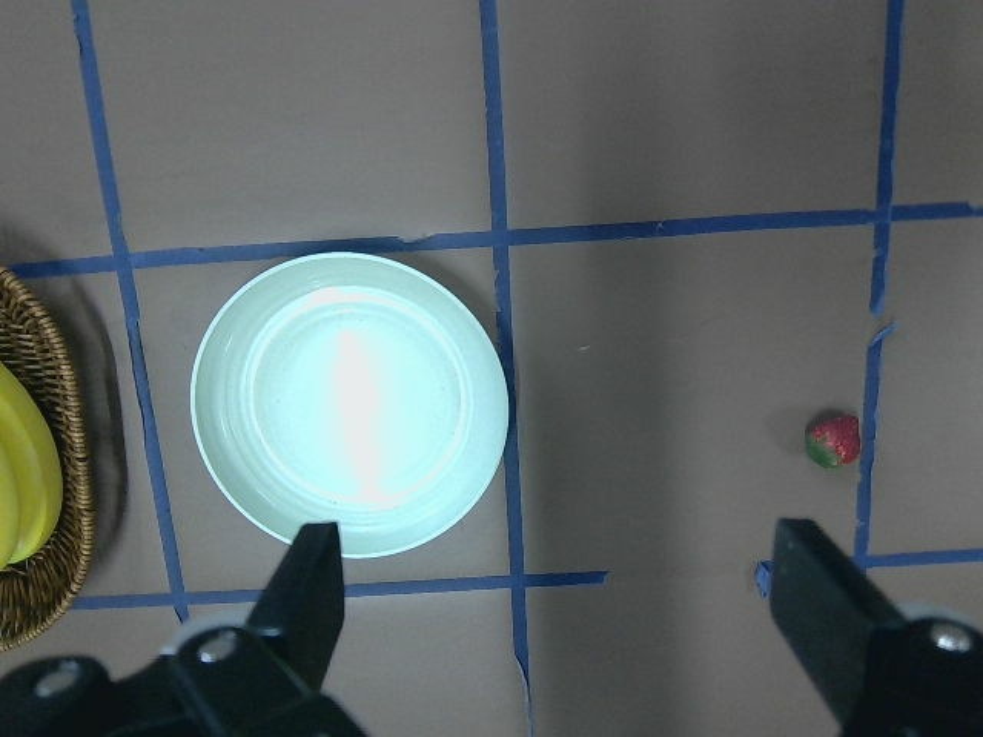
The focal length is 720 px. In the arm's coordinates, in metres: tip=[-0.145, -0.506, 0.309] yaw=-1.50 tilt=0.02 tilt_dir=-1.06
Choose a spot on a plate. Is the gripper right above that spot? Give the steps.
Plate: at (349, 399)
Where the gripper would land: (522, 332)
Error right in the image ≈ -0.113 m
Error up in the image ≈ -0.041 m
Image right, in the arm's axes = (cos(yaw), sin(yaw)) = (cos(-1.50), sin(-1.50)) = (0.071, -0.997)
Image up, in the arm's axes = (-sin(yaw), cos(yaw)) = (0.997, 0.071)
Move = error right × image right + error up × image up = -0.113 × (0.071, -0.997) + (-0.041) × (0.997, 0.071) = (-0.049, 0.110) m
Goal = tip + move = (-0.145, -0.506) + (-0.049, 0.110) = (-0.194, -0.396) m
Distance to move = √((-0.049)² + 0.110²) = 0.120 m
Lined up (within 0.02 m)? 0.120 ≥ 0.02, so no
